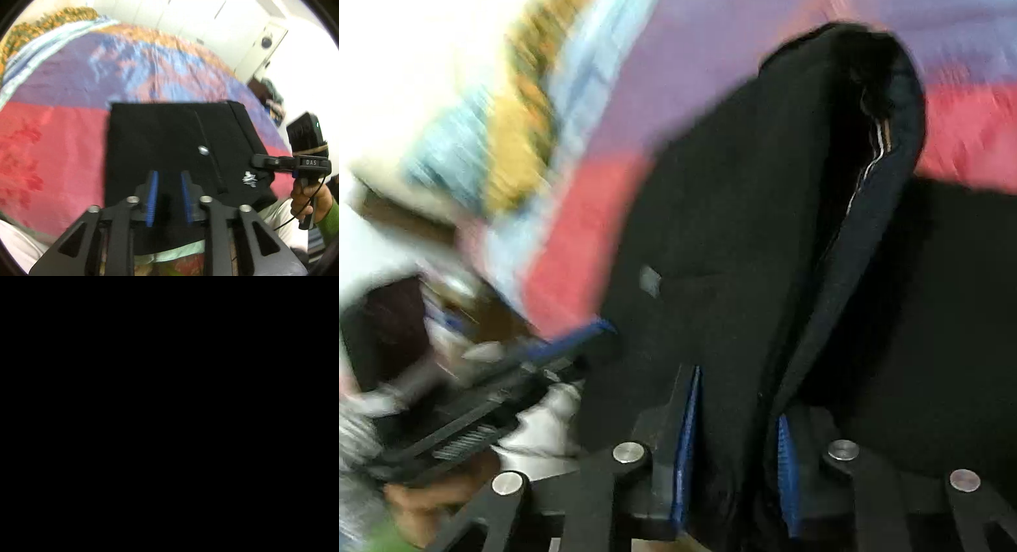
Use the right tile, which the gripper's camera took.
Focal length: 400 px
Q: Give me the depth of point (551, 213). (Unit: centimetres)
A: 60.2
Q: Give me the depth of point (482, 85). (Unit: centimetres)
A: 86.5
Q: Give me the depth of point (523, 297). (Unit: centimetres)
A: 58.1
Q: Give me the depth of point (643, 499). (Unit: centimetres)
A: 7.2
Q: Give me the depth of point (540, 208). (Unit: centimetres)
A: 66.9
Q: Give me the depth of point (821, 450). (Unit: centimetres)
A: 7.8
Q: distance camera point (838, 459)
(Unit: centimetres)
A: 7.3
